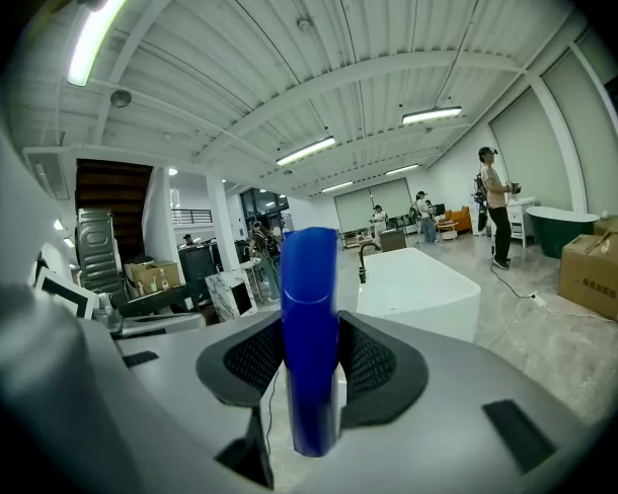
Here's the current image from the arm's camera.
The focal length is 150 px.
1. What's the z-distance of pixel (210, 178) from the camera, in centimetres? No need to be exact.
255 cm
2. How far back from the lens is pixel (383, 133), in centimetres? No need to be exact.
268 cm
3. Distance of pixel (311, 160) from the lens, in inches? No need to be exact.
134 in
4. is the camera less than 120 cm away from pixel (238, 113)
nope
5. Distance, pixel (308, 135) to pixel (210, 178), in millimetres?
2101 mm
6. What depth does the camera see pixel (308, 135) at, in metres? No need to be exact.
2.54 m
